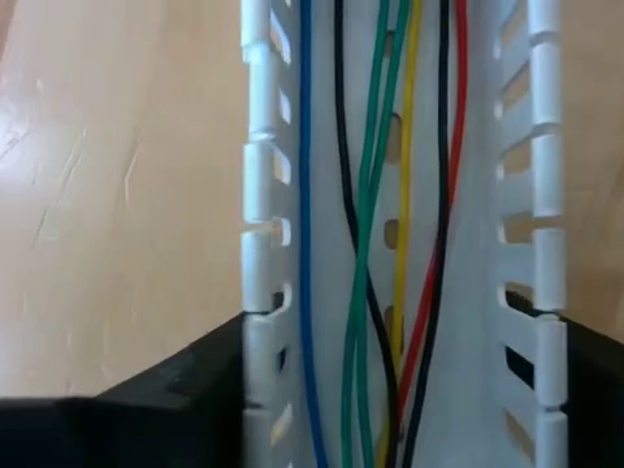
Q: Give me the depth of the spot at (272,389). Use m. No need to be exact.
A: The spot at (272,389) is at a depth of 0.09 m.
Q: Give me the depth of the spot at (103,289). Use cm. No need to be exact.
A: The spot at (103,289) has a depth from the camera of 13 cm.
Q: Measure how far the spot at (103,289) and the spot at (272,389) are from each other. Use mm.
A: Taking depth into account, the spot at (103,289) and the spot at (272,389) are 70 mm apart.
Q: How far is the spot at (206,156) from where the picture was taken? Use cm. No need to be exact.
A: The z-distance from the camera to the spot at (206,156) is 12 cm.
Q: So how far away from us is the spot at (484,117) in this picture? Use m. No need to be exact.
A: The range from the camera to the spot at (484,117) is 0.10 m.
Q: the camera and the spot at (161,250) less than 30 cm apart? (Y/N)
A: Y
